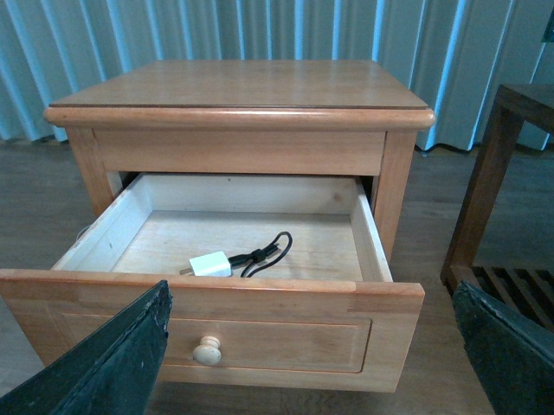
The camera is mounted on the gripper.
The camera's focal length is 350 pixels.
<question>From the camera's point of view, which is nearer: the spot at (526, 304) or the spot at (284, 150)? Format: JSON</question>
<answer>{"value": "spot at (284, 150)"}</answer>
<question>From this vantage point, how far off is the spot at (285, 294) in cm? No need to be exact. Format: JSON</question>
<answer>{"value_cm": 29}</answer>
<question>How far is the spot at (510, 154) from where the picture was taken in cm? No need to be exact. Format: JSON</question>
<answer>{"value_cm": 65}</answer>
